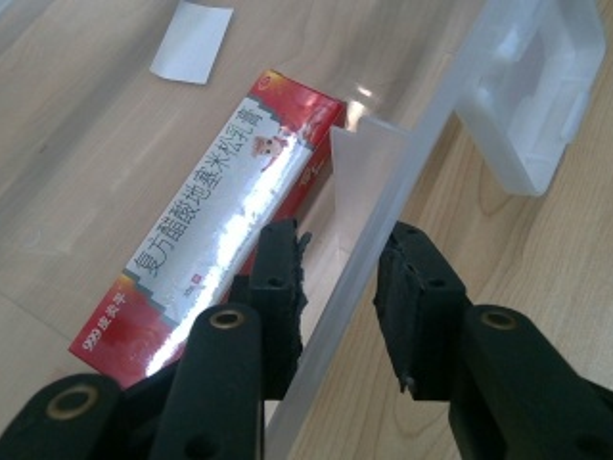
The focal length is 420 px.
<question>Checking: how far is the spot at pixel (146, 50) from my camera right now (centimeters)? Digits only.</question>
<answer>22.7</answer>
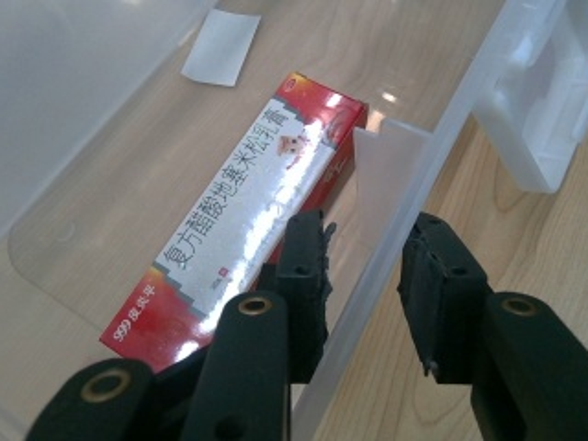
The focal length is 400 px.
<question>Checking: how far is the spot at pixel (175, 248) from my camera right now (centimeters)? Digits only.</question>
<answer>16.0</answer>
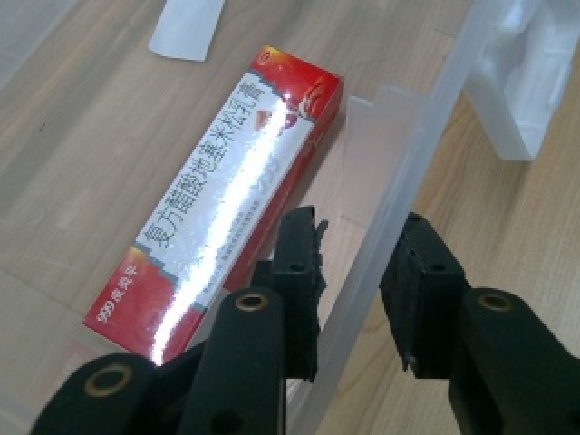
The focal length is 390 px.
<question>Checking: how far is the spot at pixel (550, 321) from my camera right now (centimeters)? Digits only.</question>
<answer>15.9</answer>
